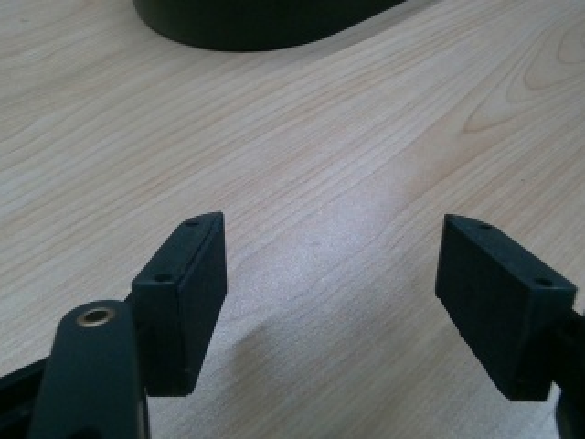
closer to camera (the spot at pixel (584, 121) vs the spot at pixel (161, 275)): The spot at pixel (161, 275).
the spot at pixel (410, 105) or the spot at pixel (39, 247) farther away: The spot at pixel (410, 105).
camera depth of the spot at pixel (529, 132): 16.4cm.
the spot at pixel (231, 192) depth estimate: 15.1cm.
